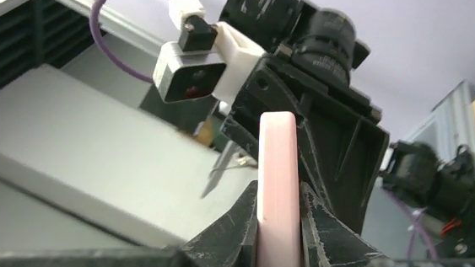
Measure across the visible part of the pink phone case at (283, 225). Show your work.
Actual size ~ 1.1 cm
Endpoints: (258, 225), (299, 225)
Size in the image = 299 - 258 = 41 px
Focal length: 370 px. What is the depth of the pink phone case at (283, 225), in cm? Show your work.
Depth = focal length * actual size / size in the image = 370 * 1.1 / 41 = 9.9 cm
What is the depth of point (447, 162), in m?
0.663
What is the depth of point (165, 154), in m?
3.071
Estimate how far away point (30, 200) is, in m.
2.857
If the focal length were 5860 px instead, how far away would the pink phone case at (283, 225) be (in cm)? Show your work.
Depth = focal length * actual size / size in the image = 5860 * 1.1 / 41 = 157.2 cm
